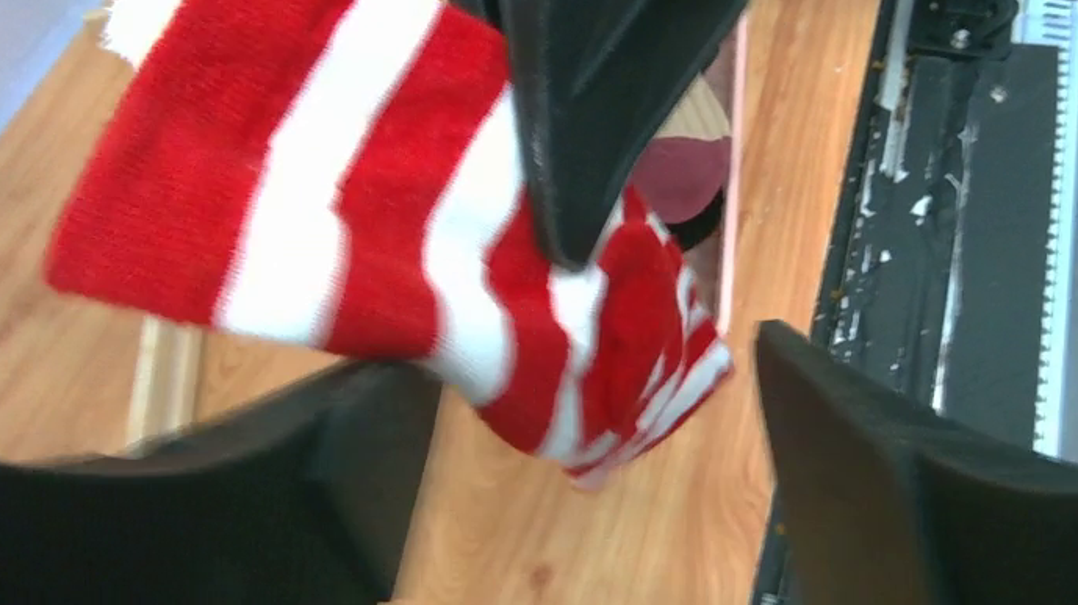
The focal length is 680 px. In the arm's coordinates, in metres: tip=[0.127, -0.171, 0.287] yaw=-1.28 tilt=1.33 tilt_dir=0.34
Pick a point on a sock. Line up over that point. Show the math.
Sock: at (299, 210)
Where the gripper would land: (604, 325)
Offset right in the image ≈ -0.039 m
Offset up in the image ≈ 0.001 m
Image right, in the arm's axes = (cos(yaw), sin(yaw)) = (cos(-1.28), sin(-1.28)) = (0.287, -0.958)
Image up, in the arm's axes = (-sin(yaw), cos(yaw)) = (0.958, 0.287)
Move = offset right * image right + offset up * image up = -0.039 * (0.287, -0.958) + 0.001 * (0.958, 0.287) = (-0.010, 0.038) m
Target = tip + move = (0.127, -0.171) + (-0.010, 0.038) = (0.117, -0.133) m
Length of the move = sqrt((-0.010)^2 + 0.038^2) = 0.039 m
Lined up before the move (within 0.02 m)? 0.039 >= 0.02, so no
